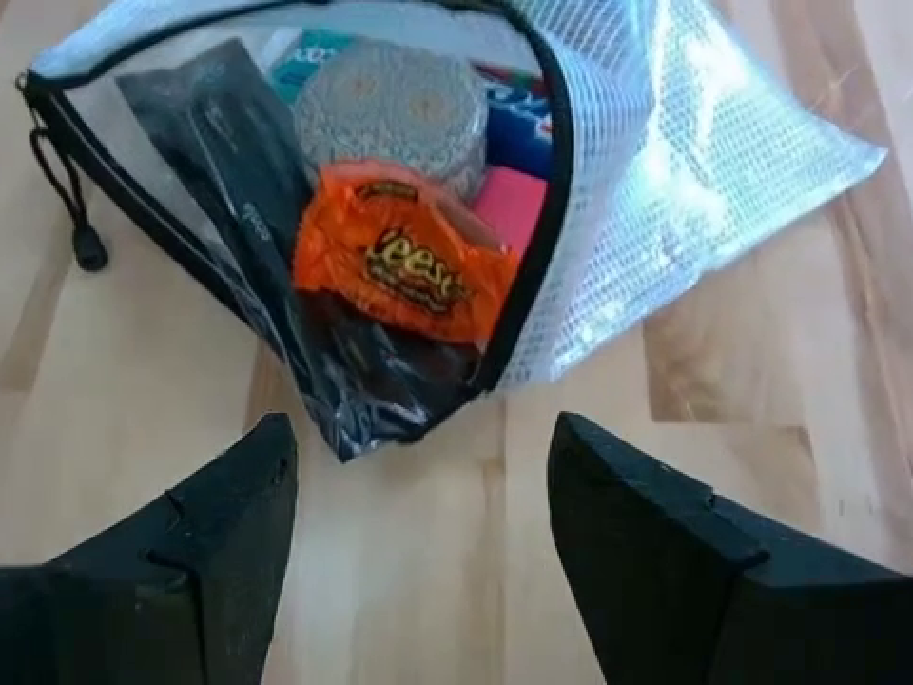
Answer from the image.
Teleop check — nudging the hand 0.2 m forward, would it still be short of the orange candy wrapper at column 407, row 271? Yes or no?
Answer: no
